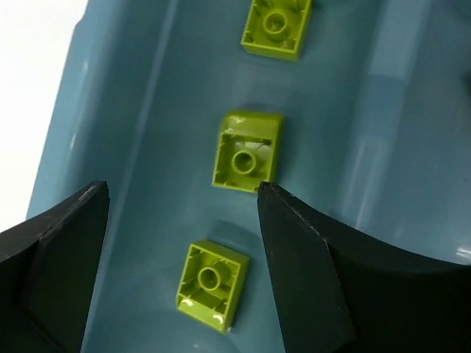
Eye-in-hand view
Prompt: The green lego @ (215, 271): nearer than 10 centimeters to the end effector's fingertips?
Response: Yes.

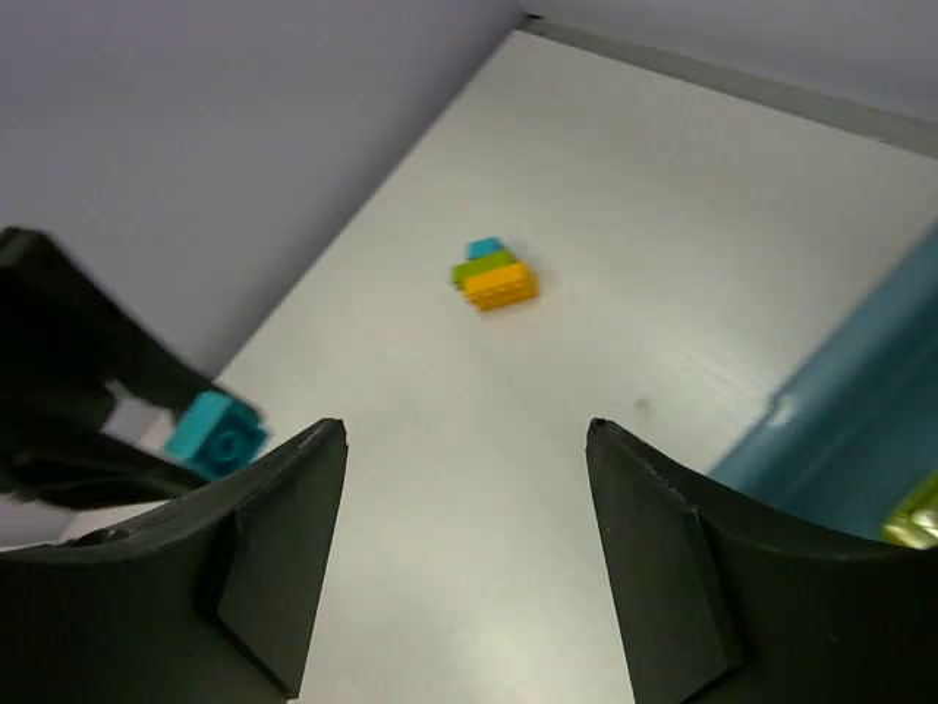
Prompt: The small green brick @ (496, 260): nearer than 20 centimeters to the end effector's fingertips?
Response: No.

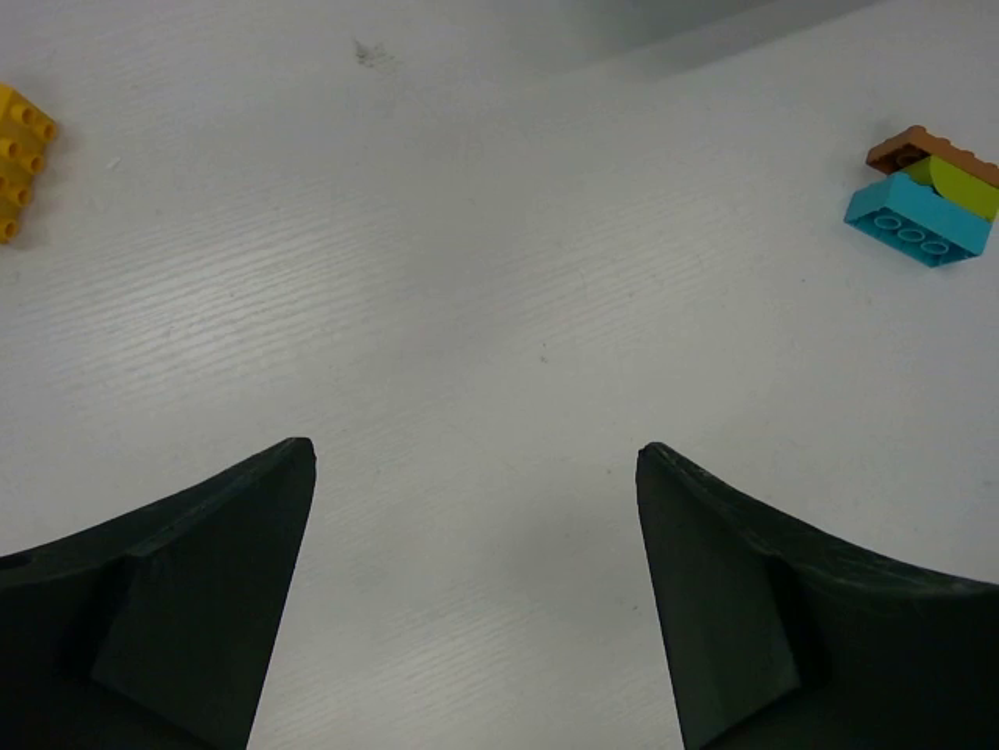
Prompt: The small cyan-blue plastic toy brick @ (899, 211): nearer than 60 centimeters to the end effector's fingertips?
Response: Yes.

